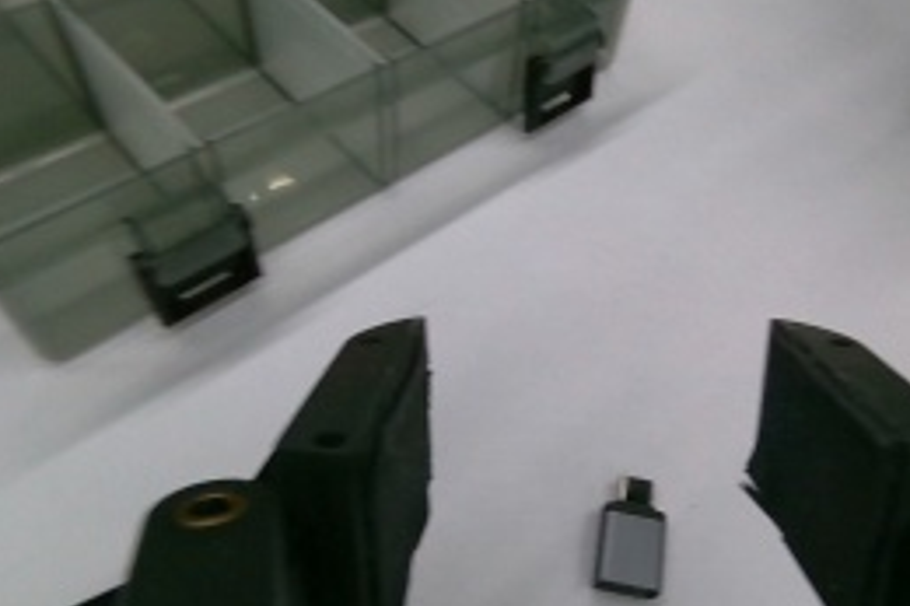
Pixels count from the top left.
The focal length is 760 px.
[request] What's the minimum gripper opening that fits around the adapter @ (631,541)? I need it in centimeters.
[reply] 1.5 centimeters
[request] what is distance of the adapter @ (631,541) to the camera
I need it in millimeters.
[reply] I'd say 166 millimeters.
